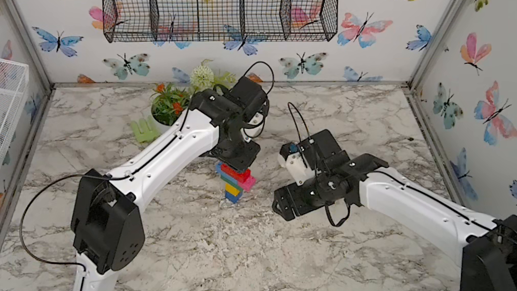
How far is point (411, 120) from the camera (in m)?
1.148
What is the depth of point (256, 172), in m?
1.033
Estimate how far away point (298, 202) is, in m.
0.778
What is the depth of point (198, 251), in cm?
89.7
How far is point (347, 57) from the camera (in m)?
1.183
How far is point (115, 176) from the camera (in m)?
0.523
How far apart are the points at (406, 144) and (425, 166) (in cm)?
7.9
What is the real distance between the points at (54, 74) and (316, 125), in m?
0.842
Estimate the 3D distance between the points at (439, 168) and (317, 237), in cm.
42.8
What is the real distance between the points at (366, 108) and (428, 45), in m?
0.253
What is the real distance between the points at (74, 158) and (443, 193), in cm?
97.7
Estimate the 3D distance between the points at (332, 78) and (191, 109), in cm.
79.8
